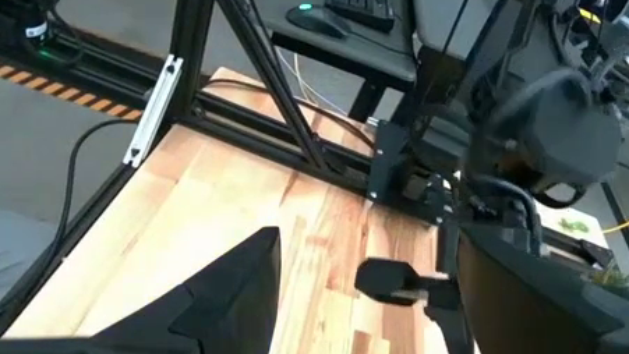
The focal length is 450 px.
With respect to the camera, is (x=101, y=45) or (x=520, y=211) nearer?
(x=520, y=211)

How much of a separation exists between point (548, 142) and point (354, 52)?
2.030 feet

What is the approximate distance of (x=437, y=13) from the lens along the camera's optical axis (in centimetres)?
98.1

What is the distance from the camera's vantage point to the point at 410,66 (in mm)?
907

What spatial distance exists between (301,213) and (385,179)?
0.154 m

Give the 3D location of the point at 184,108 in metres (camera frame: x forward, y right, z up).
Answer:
(0.651, -0.185, 0.099)

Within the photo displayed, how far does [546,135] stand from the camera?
0.308 m

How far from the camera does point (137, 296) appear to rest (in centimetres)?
46.6

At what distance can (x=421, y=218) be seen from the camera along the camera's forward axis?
676mm

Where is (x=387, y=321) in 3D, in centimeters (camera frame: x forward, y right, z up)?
(54.0, 8.7, -17.2)

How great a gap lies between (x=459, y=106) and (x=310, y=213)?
0.803ft

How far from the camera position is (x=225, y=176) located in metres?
0.623

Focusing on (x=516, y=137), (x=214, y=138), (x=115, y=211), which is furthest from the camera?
(x=214, y=138)

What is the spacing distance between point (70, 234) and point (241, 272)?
1.579 feet

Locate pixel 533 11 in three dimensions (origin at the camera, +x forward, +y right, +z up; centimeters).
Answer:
(39.7, 20.0, 15.1)

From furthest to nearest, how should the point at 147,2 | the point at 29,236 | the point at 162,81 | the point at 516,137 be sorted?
the point at 147,2 > the point at 162,81 > the point at 29,236 > the point at 516,137

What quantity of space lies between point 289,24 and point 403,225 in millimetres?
456

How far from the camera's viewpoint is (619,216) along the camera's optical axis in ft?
8.762

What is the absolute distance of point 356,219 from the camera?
644mm

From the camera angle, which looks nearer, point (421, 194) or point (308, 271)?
point (308, 271)

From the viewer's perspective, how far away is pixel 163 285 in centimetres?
48.4

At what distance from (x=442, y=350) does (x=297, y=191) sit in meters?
0.280

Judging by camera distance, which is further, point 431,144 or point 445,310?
point 431,144
